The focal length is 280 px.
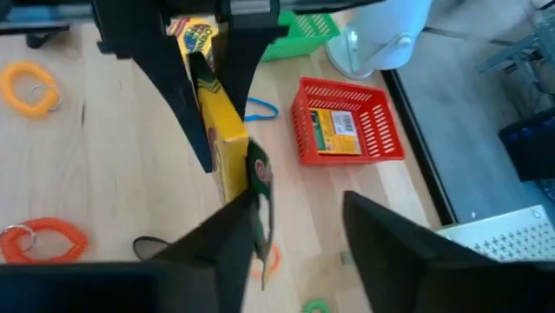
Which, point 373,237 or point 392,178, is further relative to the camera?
point 392,178

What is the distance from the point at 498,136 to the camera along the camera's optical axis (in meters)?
2.339

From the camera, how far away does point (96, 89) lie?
11.85 inches

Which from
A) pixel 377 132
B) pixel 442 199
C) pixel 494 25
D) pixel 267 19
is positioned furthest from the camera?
pixel 494 25

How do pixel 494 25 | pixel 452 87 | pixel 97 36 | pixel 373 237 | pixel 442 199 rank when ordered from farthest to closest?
1. pixel 494 25
2. pixel 452 87
3. pixel 442 199
4. pixel 97 36
5. pixel 373 237

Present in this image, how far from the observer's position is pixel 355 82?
0.493 m

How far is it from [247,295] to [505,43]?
13.141 feet

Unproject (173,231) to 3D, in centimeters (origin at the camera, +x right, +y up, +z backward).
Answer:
(-10.5, -7.6, -28.4)

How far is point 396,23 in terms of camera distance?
38.5 centimetres

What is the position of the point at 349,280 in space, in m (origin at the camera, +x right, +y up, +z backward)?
(0.090, -0.154, -0.350)

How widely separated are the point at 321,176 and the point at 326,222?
6.1 centimetres

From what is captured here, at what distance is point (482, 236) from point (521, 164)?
262.1cm

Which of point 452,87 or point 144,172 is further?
point 452,87

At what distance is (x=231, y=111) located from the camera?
0.110 meters

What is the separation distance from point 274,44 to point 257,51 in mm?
262

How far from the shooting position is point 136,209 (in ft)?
0.908

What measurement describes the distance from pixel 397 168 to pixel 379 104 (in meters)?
0.111

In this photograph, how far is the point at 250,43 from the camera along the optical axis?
0.406 ft

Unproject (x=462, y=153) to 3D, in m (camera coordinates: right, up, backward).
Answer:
(1.322, 0.022, -2.006)

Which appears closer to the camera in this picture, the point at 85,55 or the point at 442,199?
the point at 85,55

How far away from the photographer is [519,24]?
3.299 metres

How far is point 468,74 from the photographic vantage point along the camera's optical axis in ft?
8.134

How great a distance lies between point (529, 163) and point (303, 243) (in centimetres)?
267.4
